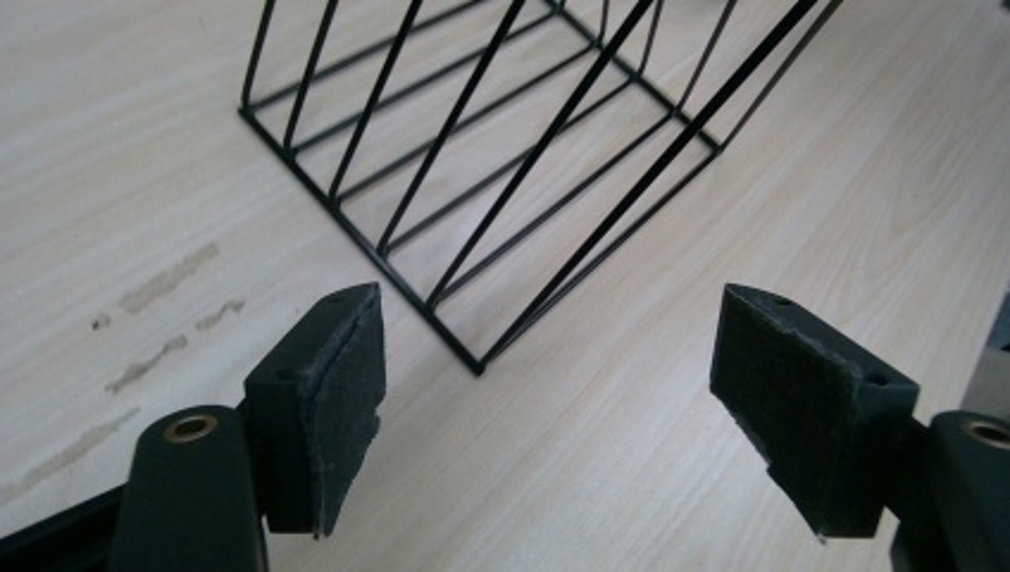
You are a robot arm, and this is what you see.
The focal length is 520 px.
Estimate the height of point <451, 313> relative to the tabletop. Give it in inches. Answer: 0.0
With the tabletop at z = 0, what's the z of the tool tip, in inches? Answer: 4.1
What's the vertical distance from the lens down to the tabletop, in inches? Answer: 8.1
